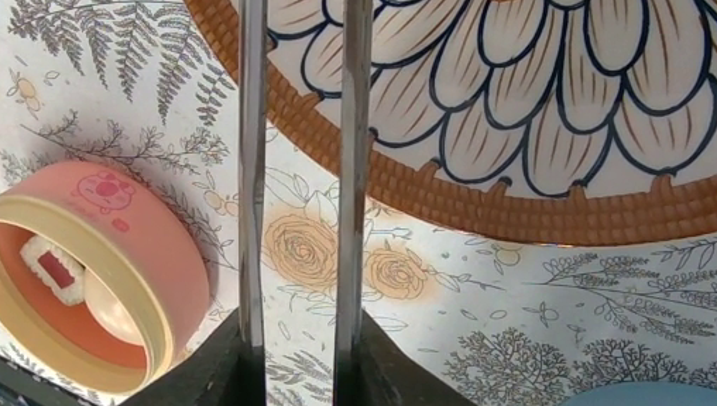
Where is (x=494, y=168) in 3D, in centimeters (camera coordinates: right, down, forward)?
(4.0, -1.0, 18.6)

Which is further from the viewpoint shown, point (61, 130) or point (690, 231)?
point (61, 130)

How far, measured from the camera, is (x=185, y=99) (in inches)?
9.73

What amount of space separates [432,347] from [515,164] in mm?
117

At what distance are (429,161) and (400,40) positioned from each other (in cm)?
3.7

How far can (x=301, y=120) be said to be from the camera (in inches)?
7.48

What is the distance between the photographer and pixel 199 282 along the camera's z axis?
0.287m

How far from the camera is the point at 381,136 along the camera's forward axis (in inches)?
7.54

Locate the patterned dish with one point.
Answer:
[689, 167]

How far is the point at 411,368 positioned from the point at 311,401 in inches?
9.76

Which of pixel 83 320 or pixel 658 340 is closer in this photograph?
pixel 658 340

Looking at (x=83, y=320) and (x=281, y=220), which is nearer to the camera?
(x=281, y=220)

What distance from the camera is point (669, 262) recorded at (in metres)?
0.210

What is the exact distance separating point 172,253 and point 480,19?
0.167m

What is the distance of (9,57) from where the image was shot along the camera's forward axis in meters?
0.271

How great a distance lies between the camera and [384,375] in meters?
0.096

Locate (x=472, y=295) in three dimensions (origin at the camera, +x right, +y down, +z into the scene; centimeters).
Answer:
(4.5, 3.7, 24.8)

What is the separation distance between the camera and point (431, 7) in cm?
18.3
